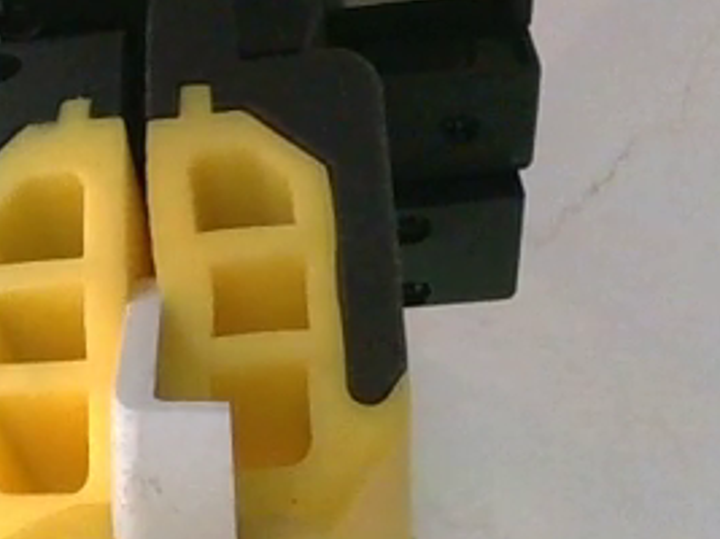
Kindly provide the distance between the spot at pixel x=443, y=446 and the spot at pixel x=203, y=351.
[A] 522 millimeters
[B] 732 millimeters

A

Need depth of the spot at pixel x=443, y=446 from the camera.
[A] 615 millimeters
[B] 1273 millimeters
[C] 144 millimeters
[D] 297 millimeters

A

Which is at a greater distance from the camera, the spot at pixel x=279, y=60 or the spot at pixel x=589, y=233?
[A] the spot at pixel x=279, y=60
[B] the spot at pixel x=589, y=233

B

What's the distance from my viewpoint to the spot at pixel x=608, y=362?
[A] 563 millimeters
[B] 327 millimeters

A

please estimate depth for the spot at pixel x=378, y=432
[A] 71 millimeters
[B] 48 millimeters
[C] 103 millimeters

C

What distance separates the spot at pixel x=378, y=432 from the spot at pixel x=608, y=362?
[A] 476 millimeters
[B] 802 millimeters

A

How much distance separates the camera from the spot at pixel x=624, y=405?
[A] 994 millimeters
[B] 3295 millimeters
[C] 1809 millimeters
[D] 546 millimeters

D

